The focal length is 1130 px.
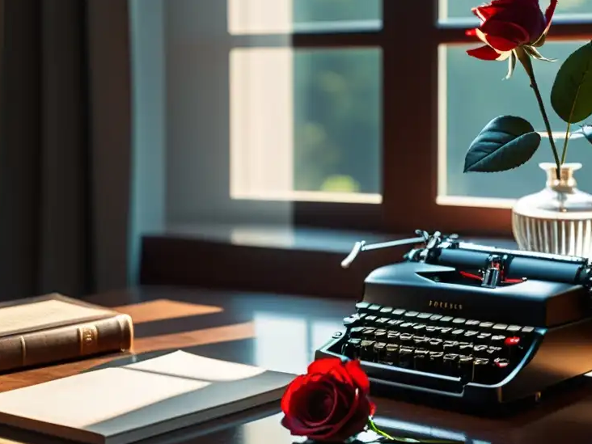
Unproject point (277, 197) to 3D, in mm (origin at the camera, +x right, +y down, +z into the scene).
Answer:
(-38, -51, 2393)

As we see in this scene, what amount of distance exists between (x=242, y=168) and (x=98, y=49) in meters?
0.41

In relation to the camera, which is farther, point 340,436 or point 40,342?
point 40,342

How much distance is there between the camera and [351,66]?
2.32 meters

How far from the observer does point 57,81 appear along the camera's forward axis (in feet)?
7.39

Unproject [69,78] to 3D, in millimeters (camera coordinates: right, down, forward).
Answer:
(-447, -285, 2248)

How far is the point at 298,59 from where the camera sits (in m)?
2.39

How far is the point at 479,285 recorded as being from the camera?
1.45 meters

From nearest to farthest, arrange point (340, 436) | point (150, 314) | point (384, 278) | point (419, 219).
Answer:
point (340, 436) → point (384, 278) → point (150, 314) → point (419, 219)

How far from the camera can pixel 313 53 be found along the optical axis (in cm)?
237

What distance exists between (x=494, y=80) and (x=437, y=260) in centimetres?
77

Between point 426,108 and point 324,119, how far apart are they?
27 centimetres

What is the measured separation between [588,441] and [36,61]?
60.0 inches

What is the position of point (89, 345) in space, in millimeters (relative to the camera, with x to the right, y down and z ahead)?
(-276, 165, 1515)

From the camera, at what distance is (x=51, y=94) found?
2256 mm

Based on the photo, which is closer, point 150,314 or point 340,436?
point 340,436

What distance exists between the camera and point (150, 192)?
92.3 inches

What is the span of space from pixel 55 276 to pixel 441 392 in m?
1.19

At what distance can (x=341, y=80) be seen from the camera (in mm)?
2336

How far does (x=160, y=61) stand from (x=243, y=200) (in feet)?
1.10

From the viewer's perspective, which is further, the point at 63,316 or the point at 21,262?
the point at 21,262

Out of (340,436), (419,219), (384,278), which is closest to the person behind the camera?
(340,436)

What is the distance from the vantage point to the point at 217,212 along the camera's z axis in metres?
2.43
